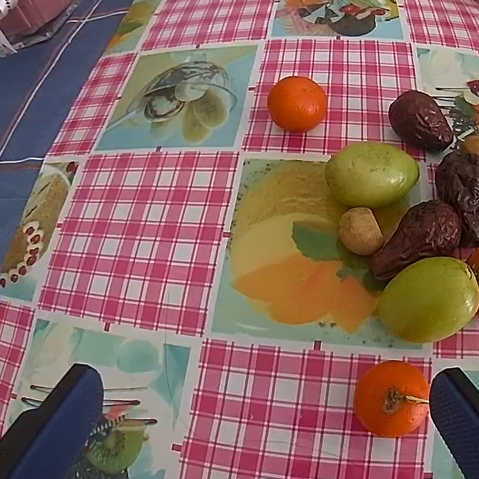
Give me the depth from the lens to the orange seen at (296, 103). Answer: 22.9 cm
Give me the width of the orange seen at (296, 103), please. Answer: 3.8 cm
